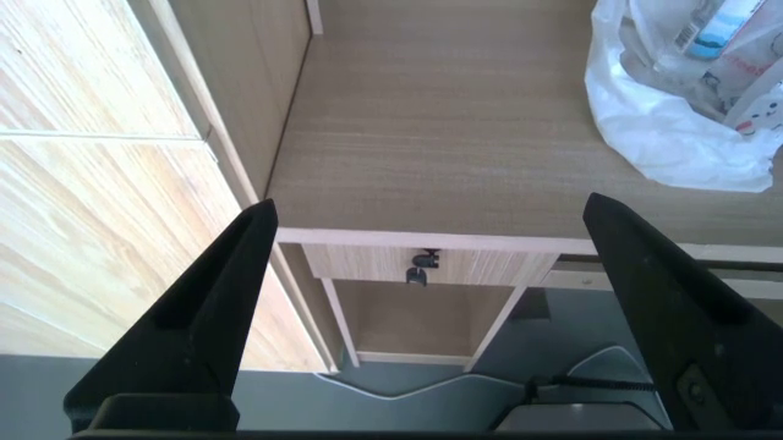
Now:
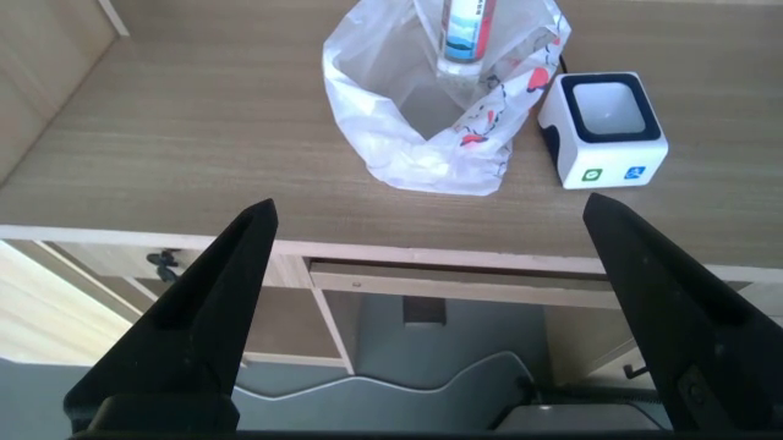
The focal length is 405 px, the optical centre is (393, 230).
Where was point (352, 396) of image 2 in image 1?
[466, 394]
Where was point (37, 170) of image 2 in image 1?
[295, 172]
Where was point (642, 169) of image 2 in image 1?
out of view
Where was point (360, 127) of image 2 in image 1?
[637, 126]
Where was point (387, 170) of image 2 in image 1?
[674, 168]
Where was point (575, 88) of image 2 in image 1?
out of view
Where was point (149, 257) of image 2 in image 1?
[416, 258]
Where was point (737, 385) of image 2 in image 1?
on the gripper
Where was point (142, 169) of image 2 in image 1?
[403, 169]
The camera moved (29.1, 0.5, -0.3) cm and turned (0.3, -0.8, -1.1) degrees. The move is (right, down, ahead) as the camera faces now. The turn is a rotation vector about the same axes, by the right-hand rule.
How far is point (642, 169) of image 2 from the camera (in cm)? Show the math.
Match in image 1: out of view, so can't triangulate
Depth by eye ≈ 40.8 cm
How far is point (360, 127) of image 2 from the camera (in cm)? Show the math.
Match in image 1: (637, 126)
Lens distortion: small
With the camera's turn undone = (637, 126) rotated by (-0.3, 0.8, 1.1) degrees = (646, 132)
Disparity in x = 646 - 360 = 286 px
Pixels from centre = 646 - 393 = 253 px
Depth = (focal length × move right - pixels from centre × move ahead) / disparity = (405 × 29.1 - 253 × (-0.3)) / 286 = (11785.5 - (-75.9)) / 286 = 11861.4 / 286 = 41.5 cm
